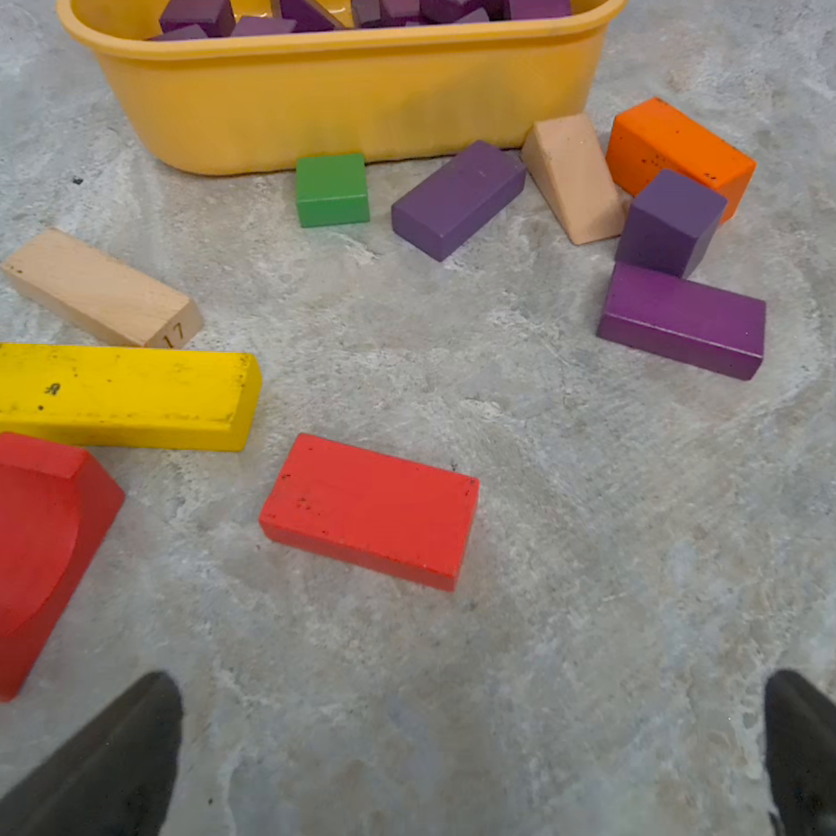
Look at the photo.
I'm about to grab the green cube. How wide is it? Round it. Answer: 3 centimeters.
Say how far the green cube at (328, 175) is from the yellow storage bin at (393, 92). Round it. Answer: 4 centimeters.
